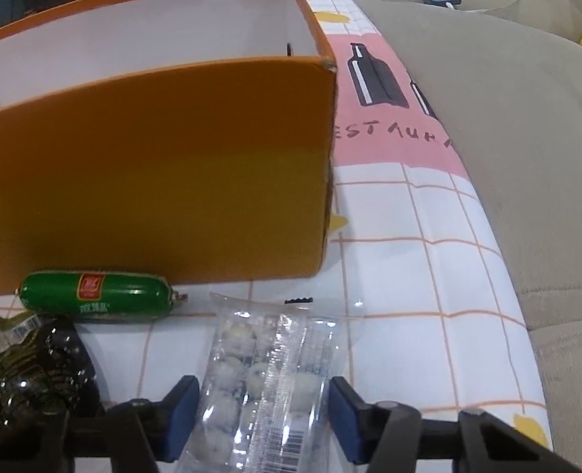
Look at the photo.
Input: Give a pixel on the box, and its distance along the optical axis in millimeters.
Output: (100, 188), 148 mm
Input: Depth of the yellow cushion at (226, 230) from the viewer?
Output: yellow cushion not found
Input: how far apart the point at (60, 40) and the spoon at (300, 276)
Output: not in view
